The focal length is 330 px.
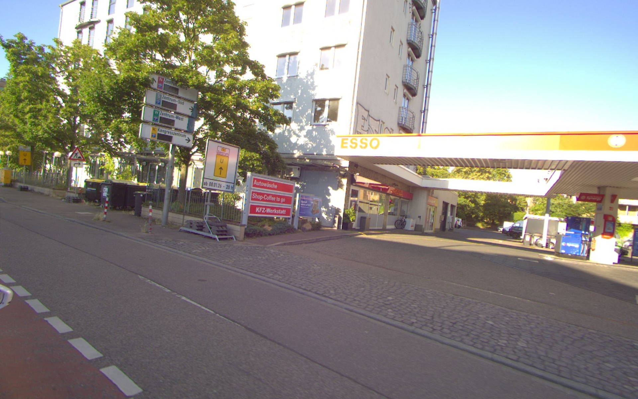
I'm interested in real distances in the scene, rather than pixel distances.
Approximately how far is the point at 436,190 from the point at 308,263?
930 inches

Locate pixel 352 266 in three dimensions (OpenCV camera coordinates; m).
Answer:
(0.83, 1.44, 8.43)

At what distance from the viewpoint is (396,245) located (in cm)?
1398

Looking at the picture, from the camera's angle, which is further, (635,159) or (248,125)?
(248,125)

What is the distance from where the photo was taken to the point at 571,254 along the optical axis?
15504mm

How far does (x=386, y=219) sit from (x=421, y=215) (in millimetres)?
5512

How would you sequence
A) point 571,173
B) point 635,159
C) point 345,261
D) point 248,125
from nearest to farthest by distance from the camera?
point 345,261 < point 635,159 < point 571,173 < point 248,125

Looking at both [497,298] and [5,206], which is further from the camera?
[5,206]

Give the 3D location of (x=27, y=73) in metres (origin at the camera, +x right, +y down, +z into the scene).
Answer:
(-16.89, -7.48, 18.92)

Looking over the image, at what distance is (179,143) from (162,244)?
4.85 meters

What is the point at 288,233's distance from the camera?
42.3ft

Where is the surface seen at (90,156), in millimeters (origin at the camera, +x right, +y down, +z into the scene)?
(-20275, -4429, 28890)

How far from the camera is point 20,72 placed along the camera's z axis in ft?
61.5

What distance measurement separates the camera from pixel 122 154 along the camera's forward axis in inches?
1079

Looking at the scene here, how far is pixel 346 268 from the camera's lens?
8083mm

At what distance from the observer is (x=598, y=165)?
1122cm

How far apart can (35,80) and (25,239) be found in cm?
1851

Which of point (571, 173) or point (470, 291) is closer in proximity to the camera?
point (470, 291)

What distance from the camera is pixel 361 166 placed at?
1789cm

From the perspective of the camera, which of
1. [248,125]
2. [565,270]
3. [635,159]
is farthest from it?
[248,125]

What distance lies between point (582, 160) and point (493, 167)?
11.7 ft

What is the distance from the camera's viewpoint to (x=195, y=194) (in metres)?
16.9

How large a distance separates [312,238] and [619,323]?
864 centimetres
